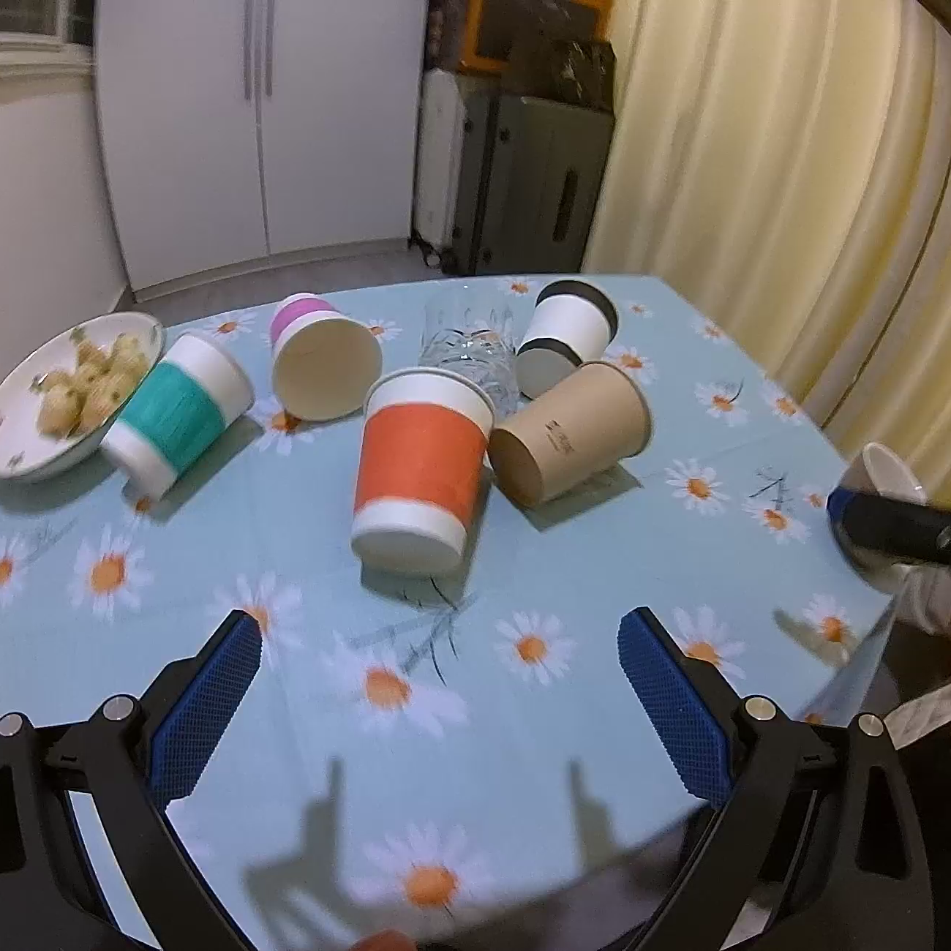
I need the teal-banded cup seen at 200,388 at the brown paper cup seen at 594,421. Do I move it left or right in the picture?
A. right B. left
A
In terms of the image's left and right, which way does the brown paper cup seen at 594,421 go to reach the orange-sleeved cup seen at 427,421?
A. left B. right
A
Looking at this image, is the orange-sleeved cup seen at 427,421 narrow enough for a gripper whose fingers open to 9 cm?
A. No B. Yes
B
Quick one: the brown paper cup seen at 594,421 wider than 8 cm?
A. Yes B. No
B
